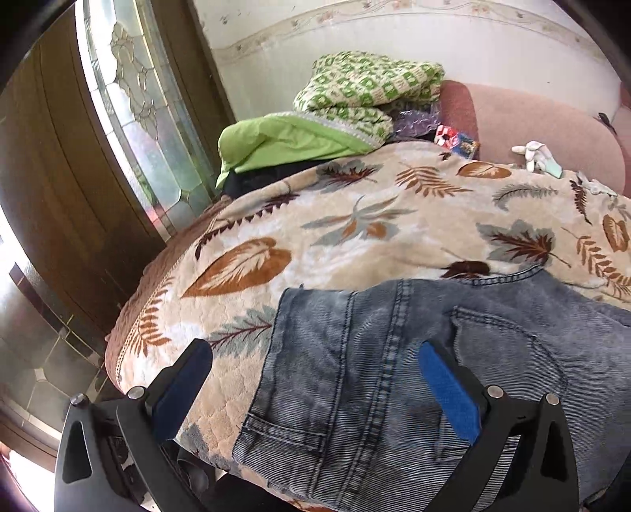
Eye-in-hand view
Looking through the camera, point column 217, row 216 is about 45.5 centimeters away.
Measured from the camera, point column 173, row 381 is 7.0 centimeters away.
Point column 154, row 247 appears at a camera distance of 71.1 centimeters.
